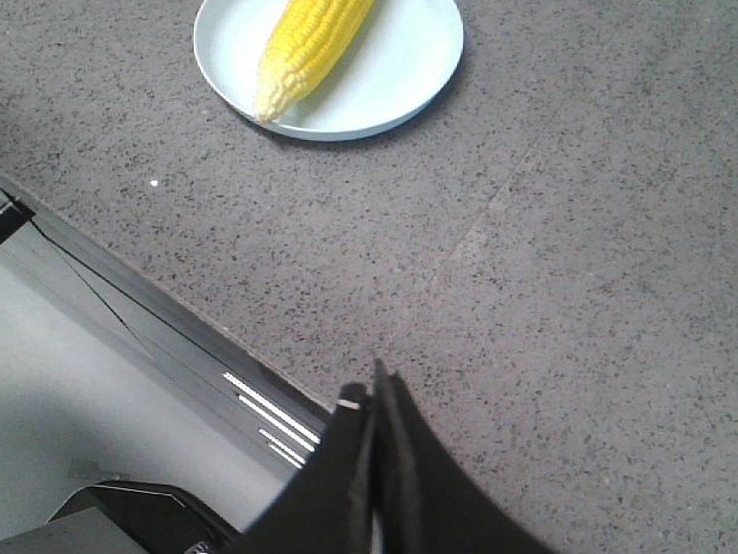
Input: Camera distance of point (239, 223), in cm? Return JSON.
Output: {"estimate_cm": 35.4}
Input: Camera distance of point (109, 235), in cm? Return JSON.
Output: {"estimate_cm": 34.7}
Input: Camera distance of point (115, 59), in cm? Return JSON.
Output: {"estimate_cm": 41.3}
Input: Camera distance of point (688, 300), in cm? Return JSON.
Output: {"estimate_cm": 33.7}
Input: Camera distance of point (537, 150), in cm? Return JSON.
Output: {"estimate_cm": 38.5}
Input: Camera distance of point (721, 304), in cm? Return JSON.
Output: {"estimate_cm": 33.7}
